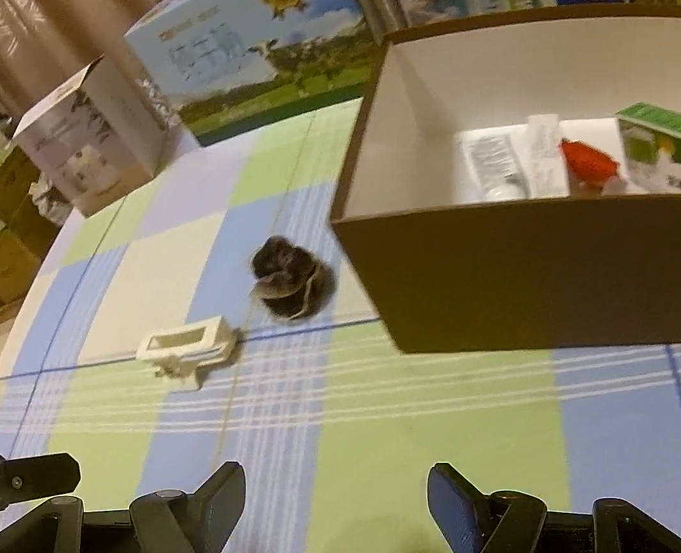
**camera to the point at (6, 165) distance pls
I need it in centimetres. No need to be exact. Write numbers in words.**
One hundred nine centimetres

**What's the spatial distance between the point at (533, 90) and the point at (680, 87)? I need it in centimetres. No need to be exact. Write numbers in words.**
Fourteen centimetres

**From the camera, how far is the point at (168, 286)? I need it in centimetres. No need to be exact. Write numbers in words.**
Forty-six centimetres

